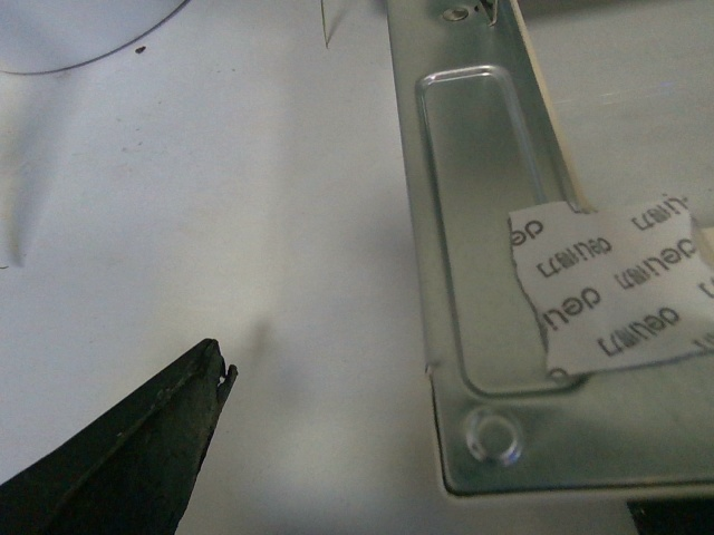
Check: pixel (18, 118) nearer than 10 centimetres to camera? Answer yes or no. No
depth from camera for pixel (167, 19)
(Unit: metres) Close to 0.216 metres.
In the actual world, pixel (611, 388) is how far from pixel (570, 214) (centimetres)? They're about 3.0 centimetres apart.
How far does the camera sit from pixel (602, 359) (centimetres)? Roughly 6.4 centimetres.
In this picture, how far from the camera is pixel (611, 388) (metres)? Approximately 0.063 metres.
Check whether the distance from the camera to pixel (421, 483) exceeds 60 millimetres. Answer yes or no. Yes
